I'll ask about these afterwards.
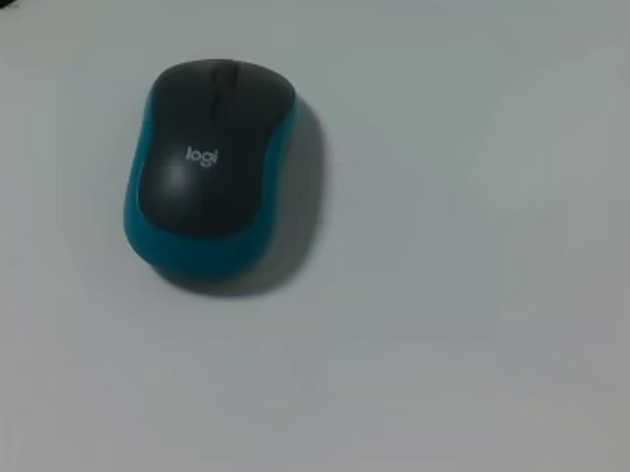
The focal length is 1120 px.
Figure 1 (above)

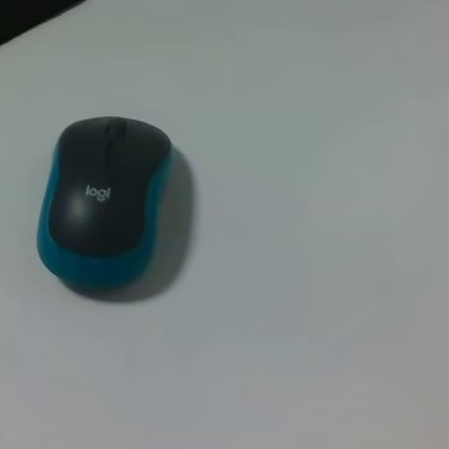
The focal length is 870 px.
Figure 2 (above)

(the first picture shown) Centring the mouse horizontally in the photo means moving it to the right.
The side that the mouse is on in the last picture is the left.
